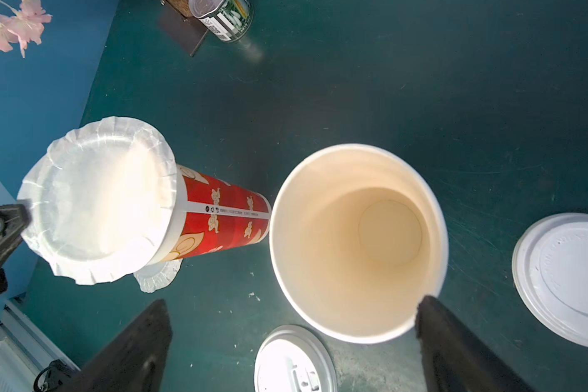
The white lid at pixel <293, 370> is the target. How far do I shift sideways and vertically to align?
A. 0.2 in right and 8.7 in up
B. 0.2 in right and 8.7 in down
B
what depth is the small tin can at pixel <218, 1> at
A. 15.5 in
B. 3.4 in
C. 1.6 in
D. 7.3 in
A
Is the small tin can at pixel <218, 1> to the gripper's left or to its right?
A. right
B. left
B
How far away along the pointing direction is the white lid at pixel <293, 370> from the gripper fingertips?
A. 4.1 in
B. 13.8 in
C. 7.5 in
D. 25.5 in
A
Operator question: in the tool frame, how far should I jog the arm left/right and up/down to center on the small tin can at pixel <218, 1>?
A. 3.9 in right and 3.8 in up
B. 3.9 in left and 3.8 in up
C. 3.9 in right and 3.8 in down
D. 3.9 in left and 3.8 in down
B
